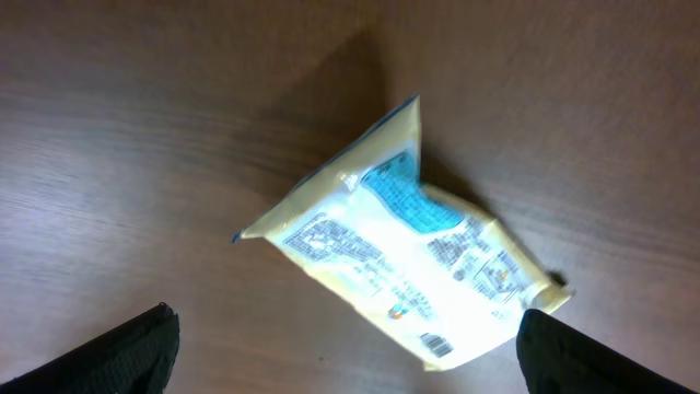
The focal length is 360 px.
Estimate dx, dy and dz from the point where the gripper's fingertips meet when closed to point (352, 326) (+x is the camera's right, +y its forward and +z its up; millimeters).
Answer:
(5, 208, -76)

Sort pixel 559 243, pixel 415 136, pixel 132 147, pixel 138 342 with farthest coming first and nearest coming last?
pixel 559 243, pixel 132 147, pixel 415 136, pixel 138 342

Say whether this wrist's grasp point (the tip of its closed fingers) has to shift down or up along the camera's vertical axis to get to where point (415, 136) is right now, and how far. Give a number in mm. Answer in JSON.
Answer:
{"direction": "up", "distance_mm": 67}

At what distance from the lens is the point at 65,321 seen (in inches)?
12.18

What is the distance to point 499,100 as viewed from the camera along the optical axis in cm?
22.2

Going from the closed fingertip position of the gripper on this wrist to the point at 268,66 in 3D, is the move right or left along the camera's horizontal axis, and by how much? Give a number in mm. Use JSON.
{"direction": "left", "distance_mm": 48}

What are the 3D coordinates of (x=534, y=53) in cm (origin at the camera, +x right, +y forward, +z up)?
(11.2, 21.0, 8.5)

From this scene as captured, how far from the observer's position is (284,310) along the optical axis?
11.70 inches

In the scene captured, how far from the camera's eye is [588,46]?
0.21 metres

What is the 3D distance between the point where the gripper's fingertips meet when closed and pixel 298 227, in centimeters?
12.0

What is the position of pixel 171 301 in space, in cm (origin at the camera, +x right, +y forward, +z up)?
(-14.8, 29.7, -8.9)

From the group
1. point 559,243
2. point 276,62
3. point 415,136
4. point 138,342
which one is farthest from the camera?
point 559,243

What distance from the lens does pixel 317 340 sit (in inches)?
12.24

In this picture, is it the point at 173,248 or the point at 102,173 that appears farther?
the point at 173,248

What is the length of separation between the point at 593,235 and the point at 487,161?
0.10m

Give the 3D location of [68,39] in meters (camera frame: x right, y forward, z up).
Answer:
(-0.169, 0.214, 0.095)

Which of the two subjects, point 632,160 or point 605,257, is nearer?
point 632,160

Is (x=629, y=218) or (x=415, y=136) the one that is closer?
(x=415, y=136)

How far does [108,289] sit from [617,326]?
42.7cm

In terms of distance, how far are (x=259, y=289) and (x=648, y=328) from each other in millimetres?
326

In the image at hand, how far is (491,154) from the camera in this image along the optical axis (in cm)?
23.7

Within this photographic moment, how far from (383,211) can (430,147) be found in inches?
2.52

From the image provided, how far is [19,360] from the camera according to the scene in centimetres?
33.1

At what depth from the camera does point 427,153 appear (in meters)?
0.24

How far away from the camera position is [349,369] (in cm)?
32.4

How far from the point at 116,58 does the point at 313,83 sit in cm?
12.3

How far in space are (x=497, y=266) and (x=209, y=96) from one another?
0.718 ft
